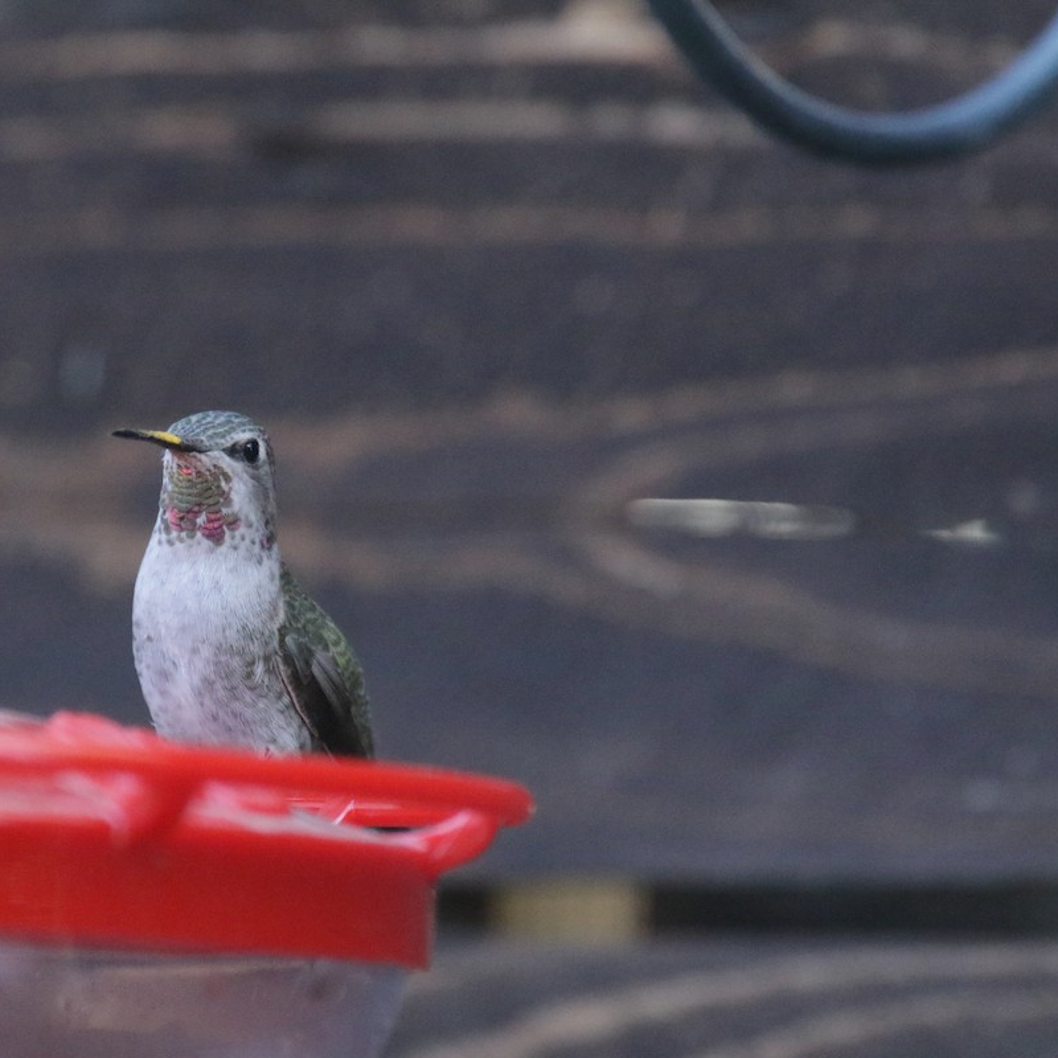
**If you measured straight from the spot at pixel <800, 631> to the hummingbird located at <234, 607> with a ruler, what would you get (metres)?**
0.211 m

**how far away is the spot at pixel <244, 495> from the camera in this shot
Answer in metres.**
0.456 m

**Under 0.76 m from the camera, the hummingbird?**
yes

